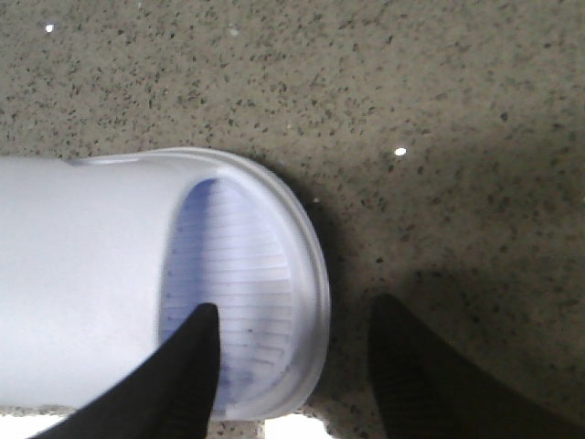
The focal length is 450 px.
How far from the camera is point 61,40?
239 millimetres

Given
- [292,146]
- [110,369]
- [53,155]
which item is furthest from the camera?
[53,155]

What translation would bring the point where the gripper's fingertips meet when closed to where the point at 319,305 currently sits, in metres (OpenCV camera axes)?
(0.006, -0.003, 0.018)

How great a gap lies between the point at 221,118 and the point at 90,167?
0.059 metres

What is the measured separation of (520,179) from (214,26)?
0.147 metres

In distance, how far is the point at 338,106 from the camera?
17.8 cm

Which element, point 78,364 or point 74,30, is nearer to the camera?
point 78,364

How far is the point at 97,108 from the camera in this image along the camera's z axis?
219 mm

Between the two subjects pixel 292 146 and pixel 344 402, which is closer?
pixel 344 402

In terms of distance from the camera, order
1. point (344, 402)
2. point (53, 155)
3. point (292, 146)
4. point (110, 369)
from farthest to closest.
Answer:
1. point (53, 155)
2. point (292, 146)
3. point (344, 402)
4. point (110, 369)

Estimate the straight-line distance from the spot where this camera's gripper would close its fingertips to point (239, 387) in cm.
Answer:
3.9

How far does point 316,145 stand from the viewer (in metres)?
0.177

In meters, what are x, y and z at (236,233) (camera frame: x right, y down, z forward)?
(-0.021, 0.008, 0.159)

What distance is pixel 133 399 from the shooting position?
0.073 metres

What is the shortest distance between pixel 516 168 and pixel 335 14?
9.6 cm

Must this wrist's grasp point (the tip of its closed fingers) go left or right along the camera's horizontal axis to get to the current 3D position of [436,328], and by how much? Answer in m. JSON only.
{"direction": "right", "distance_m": 0.045}

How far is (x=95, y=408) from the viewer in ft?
0.231

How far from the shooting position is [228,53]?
0.661ft

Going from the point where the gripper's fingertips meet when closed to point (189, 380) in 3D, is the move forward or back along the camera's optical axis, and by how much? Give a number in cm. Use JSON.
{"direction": "back", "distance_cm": 3.3}

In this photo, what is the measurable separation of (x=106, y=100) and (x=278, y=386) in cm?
16.1

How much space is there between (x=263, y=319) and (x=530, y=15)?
0.468ft

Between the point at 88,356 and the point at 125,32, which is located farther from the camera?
the point at 125,32

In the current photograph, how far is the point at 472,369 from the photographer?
0.078 m

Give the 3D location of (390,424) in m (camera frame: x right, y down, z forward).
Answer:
(0.021, 0.047, 0.100)

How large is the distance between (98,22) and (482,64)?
0.619 ft

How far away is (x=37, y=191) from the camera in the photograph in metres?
0.152

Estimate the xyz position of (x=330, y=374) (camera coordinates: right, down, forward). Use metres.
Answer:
(0.012, 0.057, 0.156)
